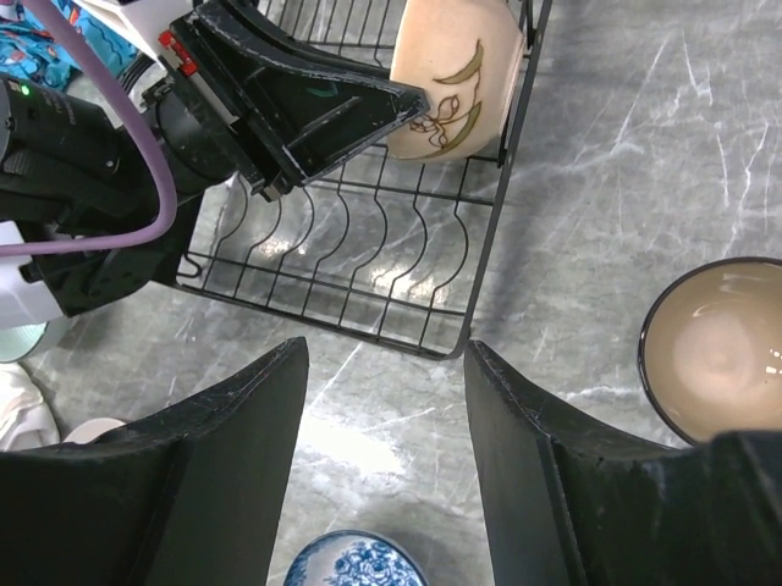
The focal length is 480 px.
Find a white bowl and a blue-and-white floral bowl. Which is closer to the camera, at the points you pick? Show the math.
White bowl: at (460, 48), depth ≈ 25.2 cm
Blue-and-white floral bowl: at (343, 558), depth ≈ 38.3 cm
Comparison: 25.2 < 38.3
Answer: white bowl
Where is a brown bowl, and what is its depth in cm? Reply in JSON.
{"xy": [710, 347], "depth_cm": 33.7}
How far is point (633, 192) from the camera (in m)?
0.372
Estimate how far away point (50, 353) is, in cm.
52.0
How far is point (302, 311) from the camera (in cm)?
43.8
